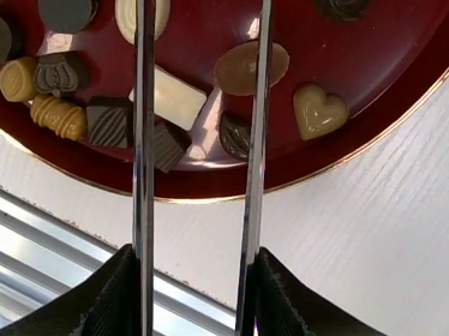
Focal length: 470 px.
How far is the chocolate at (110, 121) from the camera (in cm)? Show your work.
True size ≈ 2.6 cm
Edge pixels: (110, 97), (110, 147)
Size in pixels = 147 − 97 = 50 px
Distance = focal length × true size / size in pixels = 470 × 2.6 / 50 = 24.4 cm
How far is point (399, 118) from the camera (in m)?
0.22
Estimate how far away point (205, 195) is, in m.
0.25
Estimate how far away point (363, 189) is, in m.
0.26
